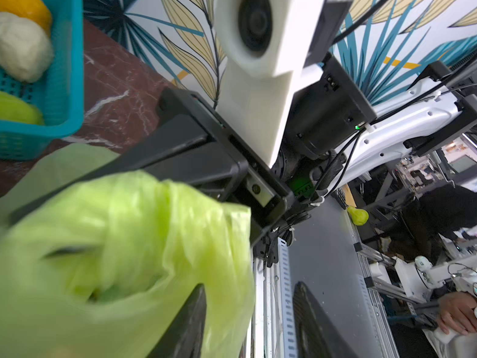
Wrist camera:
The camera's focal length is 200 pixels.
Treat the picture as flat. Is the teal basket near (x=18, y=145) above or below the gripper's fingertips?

Above.

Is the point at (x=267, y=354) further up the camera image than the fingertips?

No.

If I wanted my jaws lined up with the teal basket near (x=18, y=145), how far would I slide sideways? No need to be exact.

Left: 27 cm.

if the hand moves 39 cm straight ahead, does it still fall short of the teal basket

No.

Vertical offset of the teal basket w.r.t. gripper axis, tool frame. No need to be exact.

Up: 1 cm.

